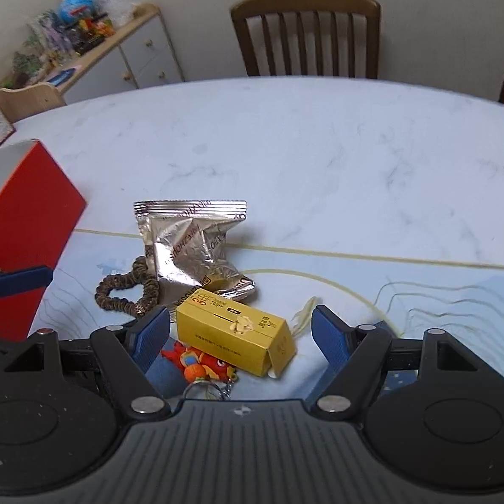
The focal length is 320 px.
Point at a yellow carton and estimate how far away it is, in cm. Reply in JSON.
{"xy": [255, 340], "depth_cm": 18.8}
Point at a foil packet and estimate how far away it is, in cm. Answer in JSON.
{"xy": [184, 234], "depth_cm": 23.9}
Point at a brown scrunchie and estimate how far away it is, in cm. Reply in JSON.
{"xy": [139, 275], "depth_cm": 24.1}
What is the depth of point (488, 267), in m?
0.213
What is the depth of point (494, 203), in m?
0.246
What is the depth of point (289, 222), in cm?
28.2
